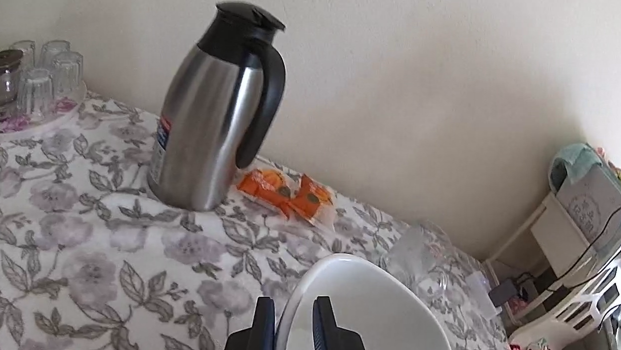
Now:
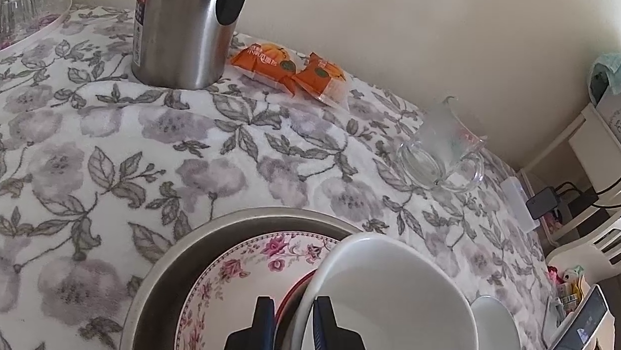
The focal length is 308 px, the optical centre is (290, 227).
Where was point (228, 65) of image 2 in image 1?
[232, 187]
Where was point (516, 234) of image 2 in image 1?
[479, 322]
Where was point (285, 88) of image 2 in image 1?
[281, 212]
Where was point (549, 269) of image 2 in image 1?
[512, 347]
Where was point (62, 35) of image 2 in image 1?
[79, 127]
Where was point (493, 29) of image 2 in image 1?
[462, 141]
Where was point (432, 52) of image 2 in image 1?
[407, 166]
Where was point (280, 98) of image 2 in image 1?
[277, 221]
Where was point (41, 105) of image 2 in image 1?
[67, 208]
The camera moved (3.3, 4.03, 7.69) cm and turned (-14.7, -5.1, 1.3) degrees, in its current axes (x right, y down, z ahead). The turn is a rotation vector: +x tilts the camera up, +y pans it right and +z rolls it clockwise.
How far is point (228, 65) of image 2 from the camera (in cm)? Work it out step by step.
Match in image 1: (232, 187)
Lens distortion: too large to triangulate
Estimated depth ≈ 38.7 cm
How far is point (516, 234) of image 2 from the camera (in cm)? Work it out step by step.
Match in image 1: (479, 322)
Lens distortion: too large to triangulate
Estimated depth ≈ 45.7 cm
